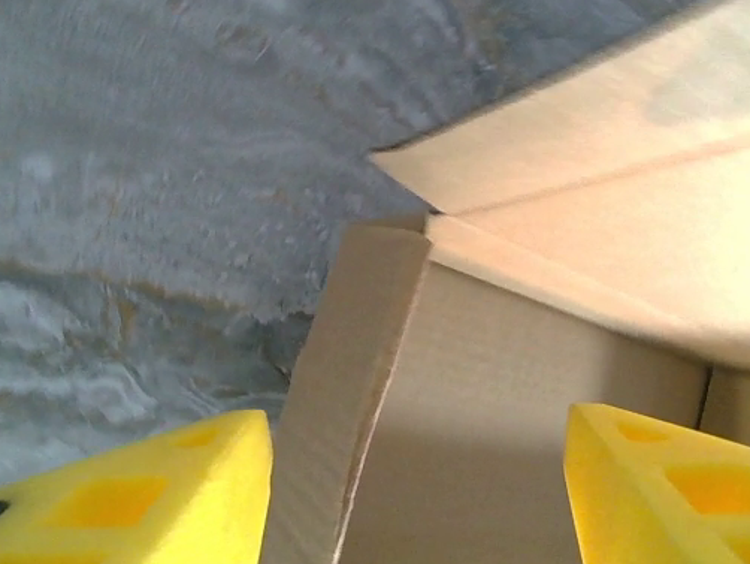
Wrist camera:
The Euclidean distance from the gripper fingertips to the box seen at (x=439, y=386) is 175 mm.
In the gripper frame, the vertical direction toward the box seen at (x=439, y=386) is down.
